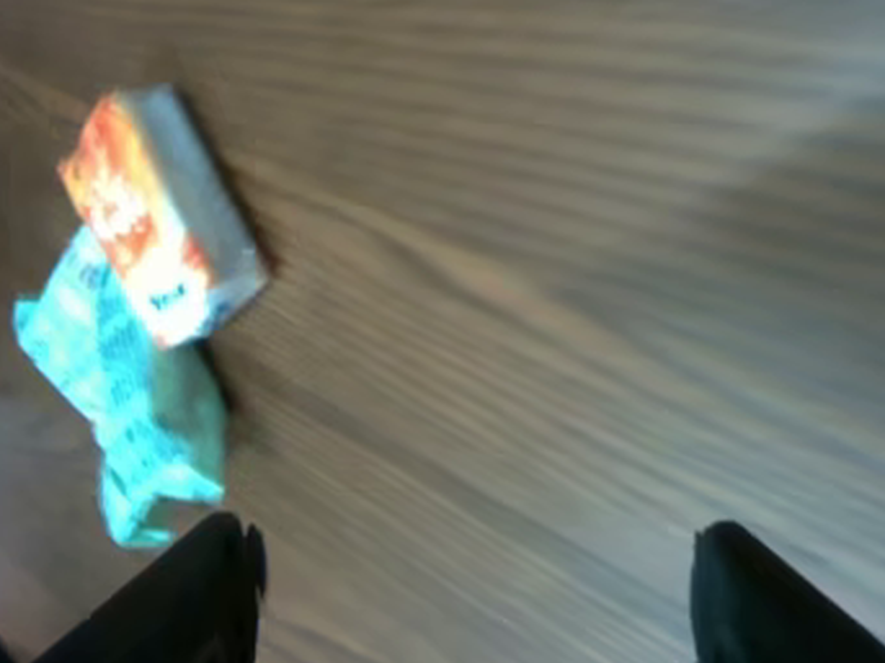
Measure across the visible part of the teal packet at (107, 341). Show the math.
Real size ~ 10.4 cm
Endpoints: (66, 252), (182, 502)
Size in the image = sqrt((182 - 66)**2 + (502 - 252)**2) = 276 px
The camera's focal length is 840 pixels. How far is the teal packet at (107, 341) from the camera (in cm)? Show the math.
Depth = focal length * real size / size in the image = 840 * 10.4 / 276 = 31.7 cm
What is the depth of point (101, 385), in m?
0.31
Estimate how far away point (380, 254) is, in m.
0.25
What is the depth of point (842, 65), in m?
0.17
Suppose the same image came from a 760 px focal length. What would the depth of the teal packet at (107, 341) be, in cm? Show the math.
Depth = focal length * real size / size in the image = 760 * 10.4 / 276 = 28.6 cm
